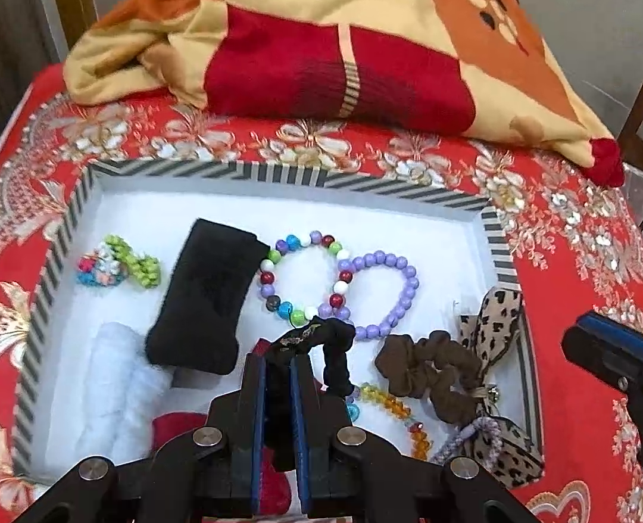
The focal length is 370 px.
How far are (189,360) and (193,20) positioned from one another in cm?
32.2

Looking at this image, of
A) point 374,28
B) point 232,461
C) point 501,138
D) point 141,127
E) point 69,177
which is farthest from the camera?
point 501,138

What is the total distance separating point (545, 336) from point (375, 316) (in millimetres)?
169

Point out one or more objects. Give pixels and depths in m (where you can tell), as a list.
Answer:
- silver-lilac bracelet (470, 435)
- brown scrunchie (428, 370): 0.220 m
- leopard bow (494, 319): 0.230 m
- purple bead bracelet (384, 286)
- black band (208, 295)
- black scrunchie (336, 352): 0.143 m

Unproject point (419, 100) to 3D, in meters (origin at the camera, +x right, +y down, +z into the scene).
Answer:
(0.101, -0.159, 0.332)

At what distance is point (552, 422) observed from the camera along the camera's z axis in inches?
9.53

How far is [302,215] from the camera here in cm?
28.0

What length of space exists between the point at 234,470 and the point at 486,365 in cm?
20.6

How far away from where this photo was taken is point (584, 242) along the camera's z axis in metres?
0.360

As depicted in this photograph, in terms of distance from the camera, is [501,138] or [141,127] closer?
[141,127]

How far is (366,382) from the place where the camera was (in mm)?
222

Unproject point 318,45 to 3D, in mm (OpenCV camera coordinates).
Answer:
(4, -219, 328)

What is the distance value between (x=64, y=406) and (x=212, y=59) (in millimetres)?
315

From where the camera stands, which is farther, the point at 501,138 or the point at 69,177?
the point at 501,138

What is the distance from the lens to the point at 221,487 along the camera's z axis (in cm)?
6.4

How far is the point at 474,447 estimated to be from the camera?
0.674 ft

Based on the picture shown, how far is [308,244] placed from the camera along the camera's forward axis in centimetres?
26.6

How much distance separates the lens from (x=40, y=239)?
0.744 feet
